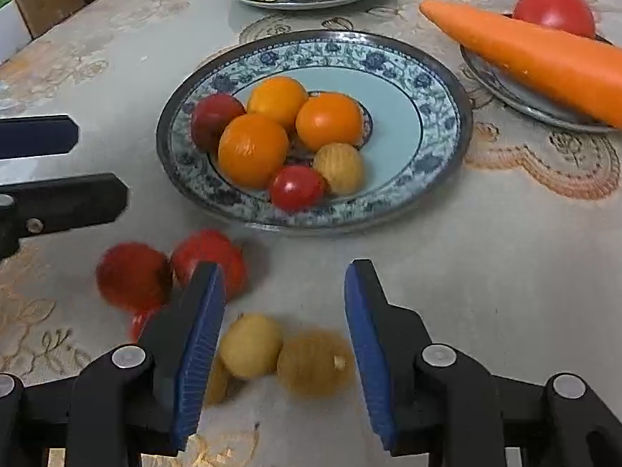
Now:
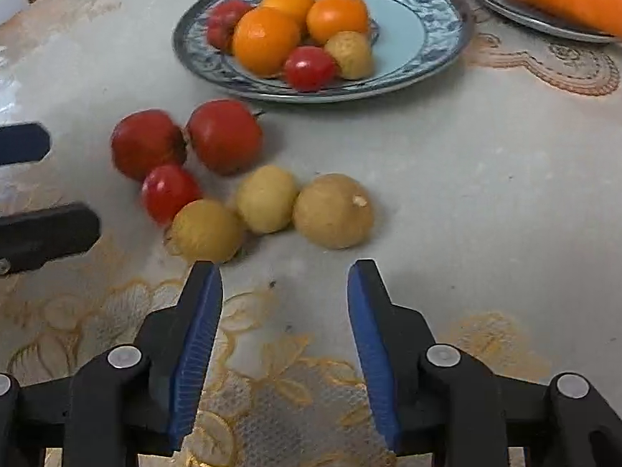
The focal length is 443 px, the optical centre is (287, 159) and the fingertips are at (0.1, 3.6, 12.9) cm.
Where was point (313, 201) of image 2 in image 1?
[295, 359]
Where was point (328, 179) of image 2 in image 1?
[311, 336]
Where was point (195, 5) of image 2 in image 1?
[180, 87]
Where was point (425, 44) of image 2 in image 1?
[420, 146]
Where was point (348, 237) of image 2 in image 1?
[330, 388]
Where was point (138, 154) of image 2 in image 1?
[125, 289]
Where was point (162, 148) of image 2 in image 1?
[149, 284]
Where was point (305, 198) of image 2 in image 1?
[288, 355]
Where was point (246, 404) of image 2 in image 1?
out of view
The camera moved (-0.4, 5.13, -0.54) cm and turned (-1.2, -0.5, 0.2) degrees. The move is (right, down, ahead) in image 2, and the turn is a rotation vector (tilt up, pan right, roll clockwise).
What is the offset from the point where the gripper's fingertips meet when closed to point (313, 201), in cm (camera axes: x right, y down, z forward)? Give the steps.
In image 1: (295, 359)
Lens distortion: too large to triangulate
Depth ≈ 14.5 cm
Right of the camera = (x − centre x) × depth / focal length = (313 − 287) × 14.5 / 443 = 0.9 cm
Down from the camera = (y − centre y) × depth / focal length = (201 − 159) × 14.5 / 443 = 1.4 cm
Offset = (right, down, depth) − fingertips = (0.9, 1.4, 14.5) − (0.1, 3.6, 12.9) = (0.8, -2.2, 1.6) cm
Would the fingertips close on that exact spot? no
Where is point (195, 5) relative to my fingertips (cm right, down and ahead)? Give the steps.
In image 1: (180, 87)
Lens distortion: too large to triangulate
Depth ≈ 27.8 cm
Right of the camera ≈ -6.1 cm
Down from the camera ≈ -10.3 cm
Offset = (right, down, depth) − fingertips = (-6.1, -10.3, 27.8) − (0.1, 3.6, 12.9) = (-6.2, -13.9, 14.9) cm
Would the fingertips close on that exact spot? no
